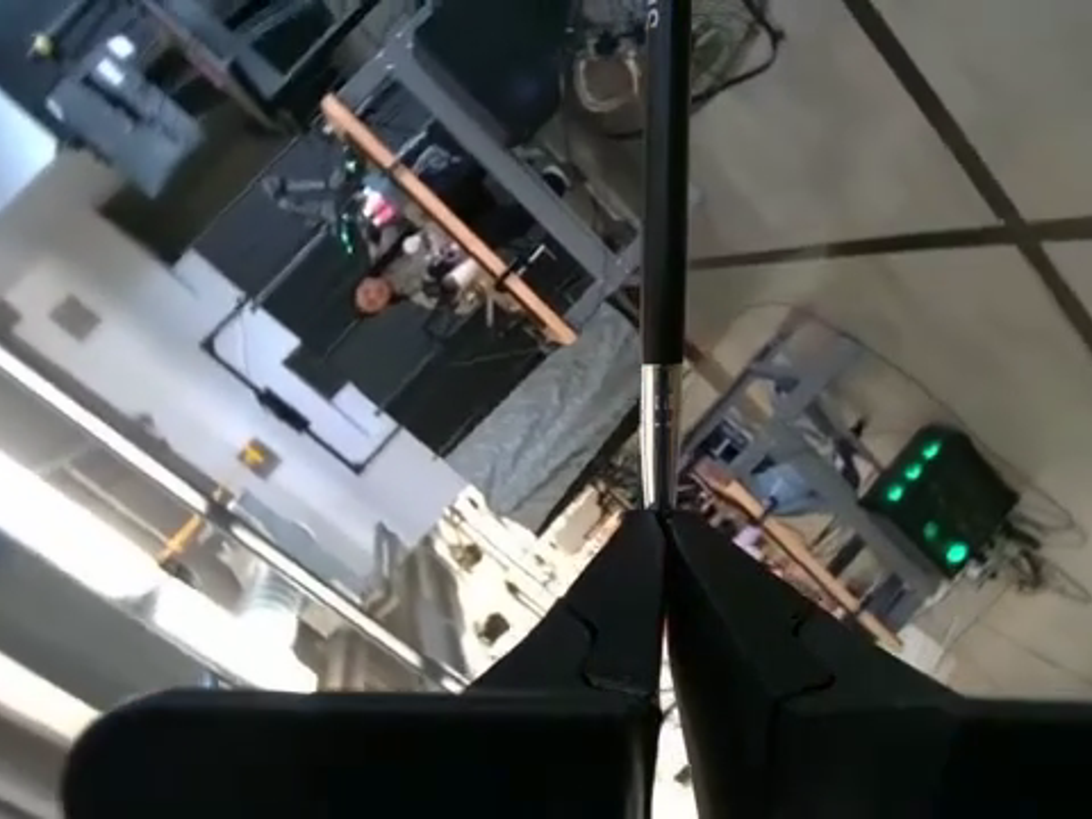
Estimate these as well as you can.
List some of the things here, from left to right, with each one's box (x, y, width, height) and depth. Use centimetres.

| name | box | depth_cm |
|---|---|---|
| black monitor | [416, 0, 160, 146] | 250.9 |
| gray cloth | [448, 307, 191, 223] | 430.2 |
| black box with green lights | [862, 425, 157, 153] | 312.2 |

